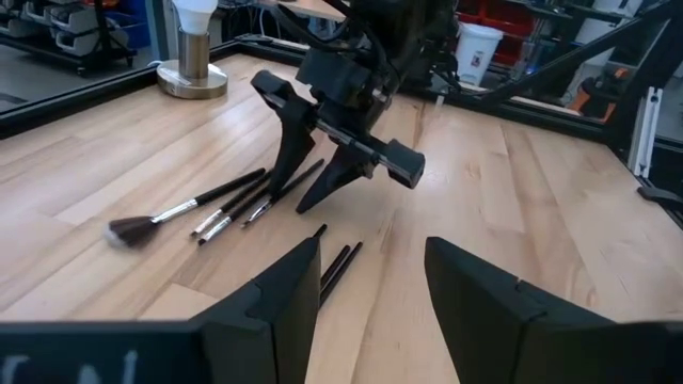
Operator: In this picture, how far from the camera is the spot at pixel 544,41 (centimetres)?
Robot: 319 cm.
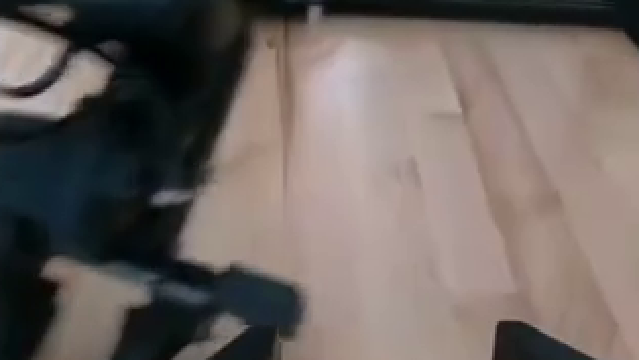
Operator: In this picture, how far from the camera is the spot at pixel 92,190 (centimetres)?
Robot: 23 cm.
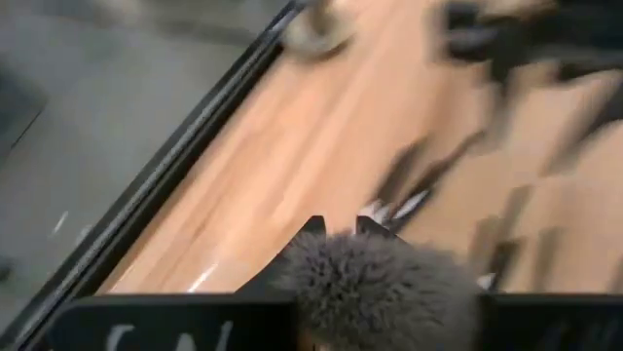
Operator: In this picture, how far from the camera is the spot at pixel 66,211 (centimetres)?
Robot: 153 cm.
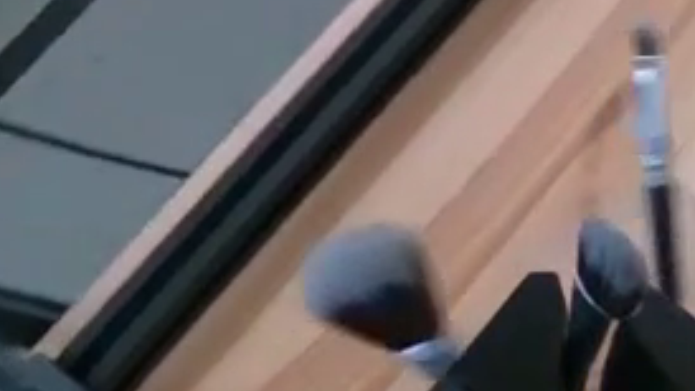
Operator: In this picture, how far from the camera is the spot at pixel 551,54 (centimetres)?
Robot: 28 cm.
